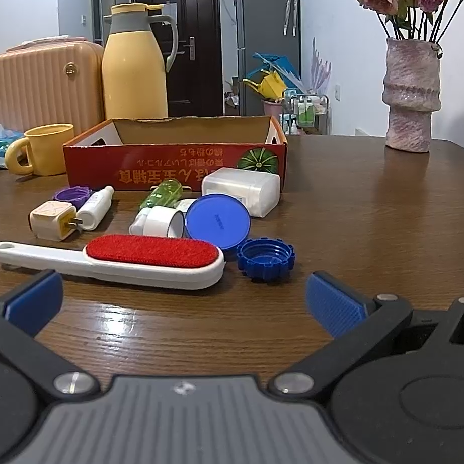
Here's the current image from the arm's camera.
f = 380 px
<question>Reading the picture like a line of English text, which of the blue round lid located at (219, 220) or the small white bottle located at (93, 211) would you reach first?</question>
<answer>the small white bottle</answer>
<question>Suppose the robot picks up the blue ridged cap located at (266, 258), then the small white bottle located at (93, 211). Which way does its hand move between the picks, left or right?</question>
<answer>left</answer>
